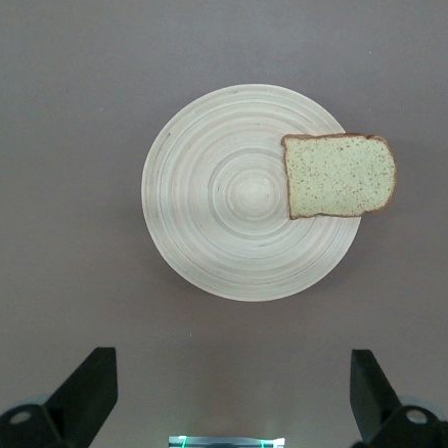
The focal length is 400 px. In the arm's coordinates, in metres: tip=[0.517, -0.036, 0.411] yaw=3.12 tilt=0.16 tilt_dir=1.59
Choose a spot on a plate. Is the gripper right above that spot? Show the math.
Plate: at (222, 228)
Spot straight below the gripper: (251, 179)
Gap right in the image ≈ -0.044 m
Gap up in the image ≈ -0.069 m
Image right, in the arm's axes = (cos(yaw), sin(yaw)) = (cos(3.12), sin(3.12)) = (-1.000, 0.022)
Image up, in the arm's axes = (-sin(yaw), cos(yaw)) = (-0.022, -1.000)
Move = gap right × image right + gap up × image up = -0.044 × (-1.000, 0.022) + (-0.069) × (-0.022, -1.000) = (0.046, 0.068) m
Goal = tip + move = (0.517, -0.036) + (0.046, 0.068) = (0.563, 0.032) m
Length of the move = √(0.046² + 0.068²) = 0.082 m
Lined up (within 0.02 m)? 0.082 ≥ 0.02, so no
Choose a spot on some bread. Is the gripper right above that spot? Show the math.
Bread: at (341, 174)
Spot straight below the gripper: (251, 179)
Gap right in the image ≈ 0.117 m
Gap up in the image ≈ 0.013 m
Image right, in the arm's axes = (cos(yaw), sin(yaw)) = (cos(3.12), sin(3.12)) = (-1.000, 0.022)
Image up, in the arm's axes = (-sin(yaw), cos(yaw)) = (-0.022, -1.000)
Move = gap right × image right + gap up × image up = 0.117 × (-1.000, 0.022) + 0.013 × (-0.022, -1.000) = (-0.117, -0.010) m
Goal = tip + move = (0.517, -0.036) + (-0.117, -0.010) = (0.400, -0.046) m
Length of the move = √((-0.117)² + (-0.010)²) = 0.117 m
Lined up (within 0.02 m)? 0.117 ≥ 0.02, so no
